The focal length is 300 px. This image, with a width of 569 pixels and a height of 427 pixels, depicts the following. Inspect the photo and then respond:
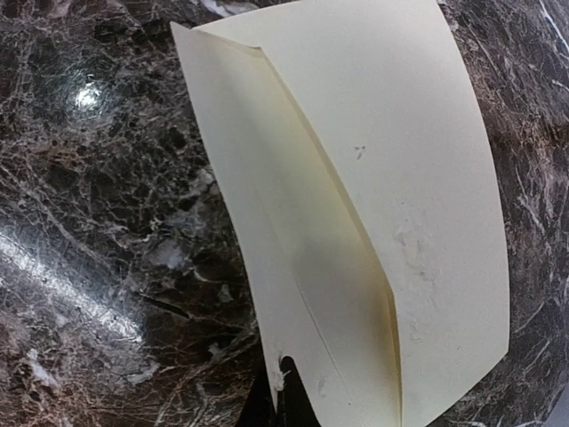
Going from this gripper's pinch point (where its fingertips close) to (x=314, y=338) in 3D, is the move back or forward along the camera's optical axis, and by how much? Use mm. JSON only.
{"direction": "forward", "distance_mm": 18}

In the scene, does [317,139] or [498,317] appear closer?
[317,139]

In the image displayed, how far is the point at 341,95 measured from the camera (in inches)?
4.28

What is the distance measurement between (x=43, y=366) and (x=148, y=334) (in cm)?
5.3

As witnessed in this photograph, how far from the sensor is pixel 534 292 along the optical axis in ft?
0.50

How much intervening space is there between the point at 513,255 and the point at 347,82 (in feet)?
0.46

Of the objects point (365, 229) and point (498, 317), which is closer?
point (365, 229)

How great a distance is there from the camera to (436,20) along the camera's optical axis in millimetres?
122

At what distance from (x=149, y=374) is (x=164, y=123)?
0.304 feet

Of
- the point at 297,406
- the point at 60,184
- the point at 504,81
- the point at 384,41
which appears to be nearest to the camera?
the point at 297,406

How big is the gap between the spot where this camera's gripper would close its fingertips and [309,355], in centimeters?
2.2

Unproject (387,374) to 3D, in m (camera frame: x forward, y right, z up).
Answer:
(0.122, 0.051, -0.074)

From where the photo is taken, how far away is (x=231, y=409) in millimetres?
107

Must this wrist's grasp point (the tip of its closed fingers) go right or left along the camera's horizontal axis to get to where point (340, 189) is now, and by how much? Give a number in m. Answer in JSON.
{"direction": "right", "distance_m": 0.023}

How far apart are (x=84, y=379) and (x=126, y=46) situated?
129mm

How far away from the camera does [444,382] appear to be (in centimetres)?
13.4

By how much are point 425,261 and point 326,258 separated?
0.05m

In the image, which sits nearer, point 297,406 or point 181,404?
point 297,406

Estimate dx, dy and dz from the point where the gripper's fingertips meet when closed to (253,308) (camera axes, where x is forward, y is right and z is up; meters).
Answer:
(0.014, -0.009, 0.018)

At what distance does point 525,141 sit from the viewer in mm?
142

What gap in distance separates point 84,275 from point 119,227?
0.074ft

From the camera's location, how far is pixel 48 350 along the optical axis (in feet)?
0.29

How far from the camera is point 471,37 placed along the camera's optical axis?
128 mm

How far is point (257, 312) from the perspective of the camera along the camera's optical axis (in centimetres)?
10.7

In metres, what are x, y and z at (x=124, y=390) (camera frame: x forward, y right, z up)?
(0.097, -0.060, -0.070)

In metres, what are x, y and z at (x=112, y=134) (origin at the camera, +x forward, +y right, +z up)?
(0.092, -0.056, 0.027)

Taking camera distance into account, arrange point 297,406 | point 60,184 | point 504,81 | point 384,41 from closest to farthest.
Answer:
point 297,406 → point 60,184 → point 384,41 → point 504,81
